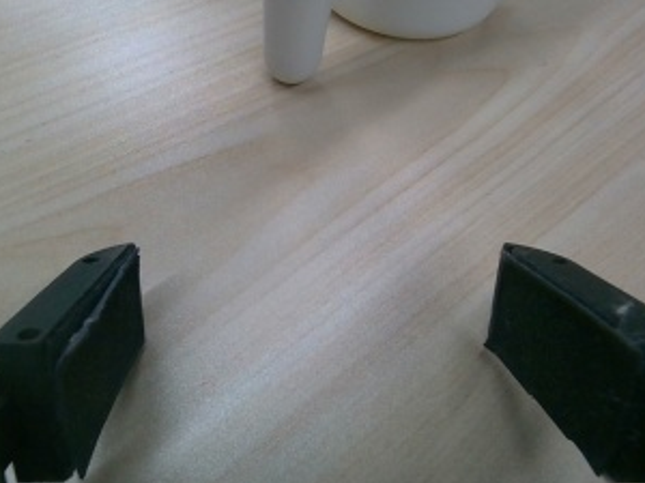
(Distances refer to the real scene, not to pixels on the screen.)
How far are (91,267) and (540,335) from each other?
0.251ft

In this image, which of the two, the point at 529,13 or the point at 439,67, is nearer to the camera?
the point at 439,67

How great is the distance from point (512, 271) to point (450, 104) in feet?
0.261

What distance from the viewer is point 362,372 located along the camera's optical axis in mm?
104

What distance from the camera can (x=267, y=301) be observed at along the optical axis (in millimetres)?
108

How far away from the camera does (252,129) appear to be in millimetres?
134

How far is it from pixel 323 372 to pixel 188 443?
3.2cm

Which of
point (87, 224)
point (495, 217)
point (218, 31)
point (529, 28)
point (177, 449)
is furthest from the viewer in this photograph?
point (529, 28)

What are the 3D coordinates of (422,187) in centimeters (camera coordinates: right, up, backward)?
(2.7, 1.5, -13.3)

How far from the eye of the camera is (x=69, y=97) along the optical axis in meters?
0.130

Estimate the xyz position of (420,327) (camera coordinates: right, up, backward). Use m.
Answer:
(0.022, -0.020, -0.112)

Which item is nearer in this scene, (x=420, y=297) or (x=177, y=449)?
(x=177, y=449)

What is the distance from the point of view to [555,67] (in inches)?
6.62

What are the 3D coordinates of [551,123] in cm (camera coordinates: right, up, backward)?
(7.1, 3.7, -15.4)

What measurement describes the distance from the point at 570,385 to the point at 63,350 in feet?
0.247

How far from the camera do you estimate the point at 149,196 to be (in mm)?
117

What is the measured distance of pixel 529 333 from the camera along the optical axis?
0.085 meters

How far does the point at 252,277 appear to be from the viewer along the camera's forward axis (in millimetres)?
111

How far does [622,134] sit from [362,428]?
126 mm

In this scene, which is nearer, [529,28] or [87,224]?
[87,224]

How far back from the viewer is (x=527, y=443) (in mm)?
103

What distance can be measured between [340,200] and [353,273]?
2.2 cm

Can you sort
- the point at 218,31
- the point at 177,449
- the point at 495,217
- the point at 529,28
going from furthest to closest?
the point at 529,28 > the point at 218,31 > the point at 495,217 > the point at 177,449
